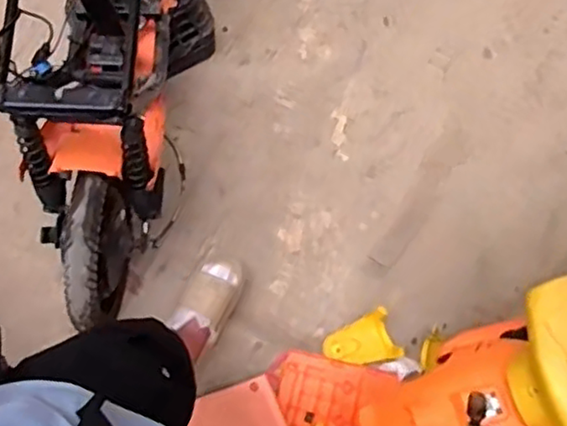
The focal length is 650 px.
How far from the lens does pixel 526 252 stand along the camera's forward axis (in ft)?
5.619

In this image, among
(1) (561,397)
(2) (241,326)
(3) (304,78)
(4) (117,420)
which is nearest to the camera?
(4) (117,420)

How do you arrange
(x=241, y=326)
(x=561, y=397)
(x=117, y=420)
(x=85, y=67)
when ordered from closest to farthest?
(x=117, y=420), (x=561, y=397), (x=85, y=67), (x=241, y=326)

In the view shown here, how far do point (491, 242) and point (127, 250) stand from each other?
0.912 meters

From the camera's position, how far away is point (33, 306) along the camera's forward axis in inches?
65.13

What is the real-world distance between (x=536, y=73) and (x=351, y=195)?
64.8 cm

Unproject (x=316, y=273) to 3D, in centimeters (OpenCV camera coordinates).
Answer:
(7.8, 15.1, 166.5)

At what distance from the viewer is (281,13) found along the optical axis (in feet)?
6.055

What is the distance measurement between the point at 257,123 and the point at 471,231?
0.610m

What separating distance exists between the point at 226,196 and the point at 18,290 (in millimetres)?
600

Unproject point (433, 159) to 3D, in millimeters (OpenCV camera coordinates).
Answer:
(389, -143, 1789)

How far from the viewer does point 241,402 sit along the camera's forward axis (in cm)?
148.5

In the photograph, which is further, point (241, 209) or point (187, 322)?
point (241, 209)

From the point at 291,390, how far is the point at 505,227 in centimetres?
67.6

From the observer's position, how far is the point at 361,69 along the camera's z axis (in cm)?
183.1

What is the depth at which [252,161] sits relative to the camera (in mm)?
1709

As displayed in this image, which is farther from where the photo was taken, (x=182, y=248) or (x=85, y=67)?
(x=182, y=248)

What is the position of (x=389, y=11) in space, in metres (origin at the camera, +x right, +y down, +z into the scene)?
(0.295, -0.574, 1.894)

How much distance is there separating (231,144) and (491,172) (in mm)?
683

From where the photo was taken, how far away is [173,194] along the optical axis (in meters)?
1.434

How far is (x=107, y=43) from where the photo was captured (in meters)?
1.369

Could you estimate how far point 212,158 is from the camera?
1691 millimetres

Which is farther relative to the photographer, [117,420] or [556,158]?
[556,158]
